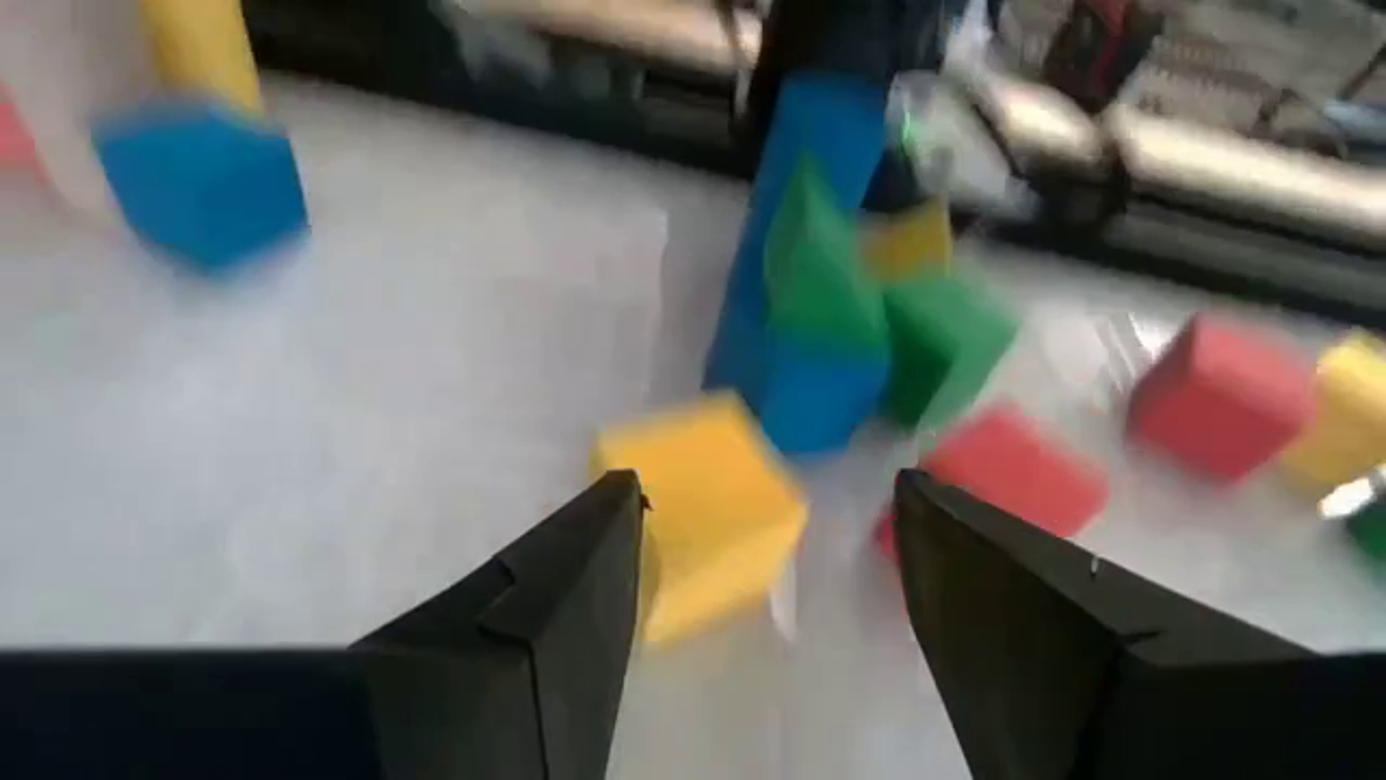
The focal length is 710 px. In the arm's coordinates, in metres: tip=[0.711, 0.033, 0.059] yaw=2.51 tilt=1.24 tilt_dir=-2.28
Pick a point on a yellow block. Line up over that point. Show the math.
Yellow block: at (704, 510)
Going straight down, the gripper lands at: (725, 593)
Gap right in the picture ≈ -0.006 m
Gap up in the picture ≈ 0.010 m
Picture right, in the arm's axes = (cos(yaw), sin(yaw)) = (cos(2.51), sin(2.51)) = (-0.807, 0.590)
Picture up, in the arm's axes = (-sin(yaw), cos(yaw)) = (-0.590, -0.807)
Move = gap right × picture right + gap up × picture up = -0.006 × (-0.807, 0.590) + 0.010 × (-0.590, -0.807) = (-0.001, -0.012) m
New position = tip + move = (0.711, 0.033) + (-0.001, -0.012) = (0.710, 0.021) m
Distance to move = √((-0.001)² + (-0.012)²) = 0.012 m
Lined up before moving (within 0.02 m)? 0.012 < 0.02, so yes
